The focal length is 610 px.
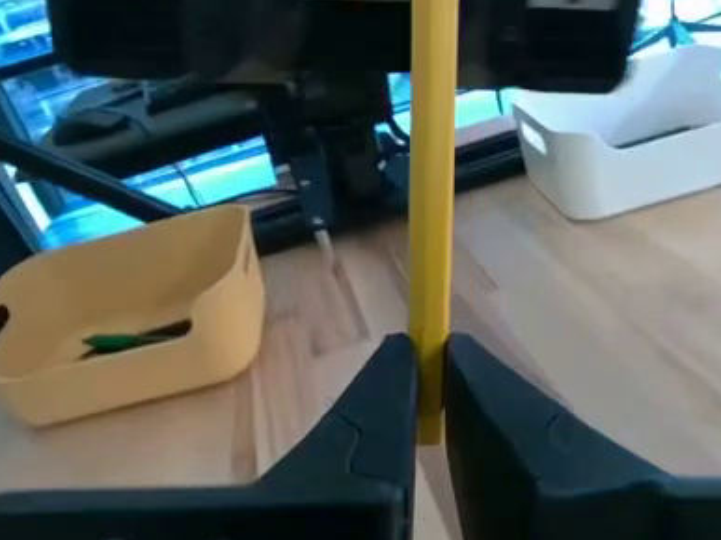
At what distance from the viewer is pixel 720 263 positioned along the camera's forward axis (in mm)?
397

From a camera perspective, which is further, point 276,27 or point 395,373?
point 276,27

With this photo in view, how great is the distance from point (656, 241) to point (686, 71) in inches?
8.68

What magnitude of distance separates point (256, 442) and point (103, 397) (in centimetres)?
12.7

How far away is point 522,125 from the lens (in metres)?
0.532

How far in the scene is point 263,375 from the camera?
42.0 centimetres

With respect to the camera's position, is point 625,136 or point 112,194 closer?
point 112,194

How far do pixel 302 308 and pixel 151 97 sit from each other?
63.4cm

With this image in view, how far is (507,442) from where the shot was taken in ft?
0.219

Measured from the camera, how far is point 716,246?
413mm

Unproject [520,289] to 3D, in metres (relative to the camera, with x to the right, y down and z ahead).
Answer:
(0.115, 0.014, 0.430)

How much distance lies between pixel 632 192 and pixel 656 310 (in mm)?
131

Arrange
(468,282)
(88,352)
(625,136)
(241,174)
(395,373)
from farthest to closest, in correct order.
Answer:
(241,174) > (625,136) > (88,352) > (468,282) > (395,373)

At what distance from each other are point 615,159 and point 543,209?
0.272 feet

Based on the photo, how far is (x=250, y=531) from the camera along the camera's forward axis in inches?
1.38

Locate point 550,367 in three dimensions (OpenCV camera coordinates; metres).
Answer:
(0.113, 0.058, 0.356)

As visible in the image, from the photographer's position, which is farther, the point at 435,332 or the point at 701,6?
the point at 701,6

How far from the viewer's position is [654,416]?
30.6 centimetres

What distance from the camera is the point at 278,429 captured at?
37.0 centimetres

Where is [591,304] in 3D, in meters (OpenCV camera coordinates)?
(0.154, 0.023, 0.396)

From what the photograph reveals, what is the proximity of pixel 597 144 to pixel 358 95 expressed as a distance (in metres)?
0.208

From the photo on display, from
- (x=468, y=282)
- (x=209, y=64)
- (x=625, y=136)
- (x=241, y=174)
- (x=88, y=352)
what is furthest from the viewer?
(x=241, y=174)

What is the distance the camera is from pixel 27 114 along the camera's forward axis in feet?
10.532
